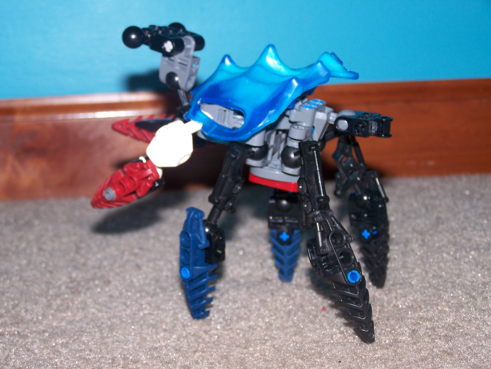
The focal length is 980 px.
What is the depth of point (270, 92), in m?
0.416
